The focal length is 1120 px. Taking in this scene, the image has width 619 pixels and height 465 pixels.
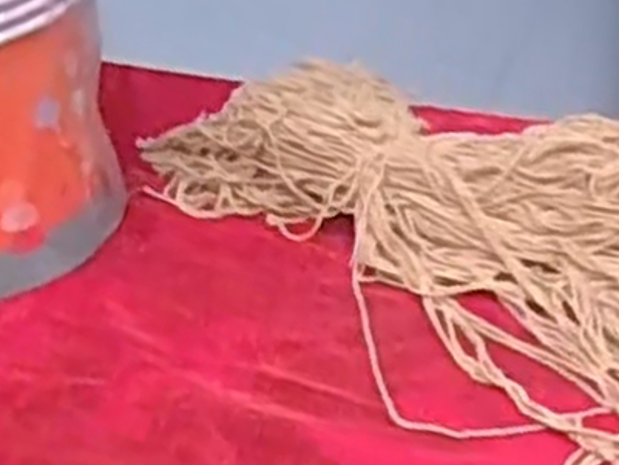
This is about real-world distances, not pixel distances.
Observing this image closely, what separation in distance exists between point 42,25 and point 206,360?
17.6 cm

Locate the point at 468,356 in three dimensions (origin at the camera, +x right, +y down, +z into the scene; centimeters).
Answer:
(6.9, 5.4, 48.2)

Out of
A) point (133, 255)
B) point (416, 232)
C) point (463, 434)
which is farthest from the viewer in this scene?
point (133, 255)

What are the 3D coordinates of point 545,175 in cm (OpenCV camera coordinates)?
(11.3, -2.7, 52.8)

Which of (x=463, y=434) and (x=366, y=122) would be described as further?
(x=366, y=122)

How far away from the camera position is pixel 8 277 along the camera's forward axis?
591 mm

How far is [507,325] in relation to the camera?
49.0 centimetres

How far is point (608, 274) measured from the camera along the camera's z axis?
0.489 meters

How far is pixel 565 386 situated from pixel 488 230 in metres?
0.106

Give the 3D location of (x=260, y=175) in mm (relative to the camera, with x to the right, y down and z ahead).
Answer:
(-27, -31, 622)

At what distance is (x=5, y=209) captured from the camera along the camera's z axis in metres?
0.573

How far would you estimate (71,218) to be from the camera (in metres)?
0.599

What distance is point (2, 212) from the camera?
57.3 cm

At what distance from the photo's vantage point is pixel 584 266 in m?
0.494

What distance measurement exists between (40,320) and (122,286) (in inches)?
1.72

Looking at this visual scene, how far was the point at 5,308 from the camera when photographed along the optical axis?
57.7 cm

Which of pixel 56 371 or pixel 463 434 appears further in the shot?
pixel 56 371

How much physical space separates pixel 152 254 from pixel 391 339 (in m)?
0.164

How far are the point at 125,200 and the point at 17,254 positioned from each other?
7.4 centimetres

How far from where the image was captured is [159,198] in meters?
0.656

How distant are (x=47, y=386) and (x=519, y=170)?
9.44 inches

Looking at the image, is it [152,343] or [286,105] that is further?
[286,105]

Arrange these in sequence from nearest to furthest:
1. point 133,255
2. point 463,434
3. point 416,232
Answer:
point 463,434 < point 416,232 < point 133,255
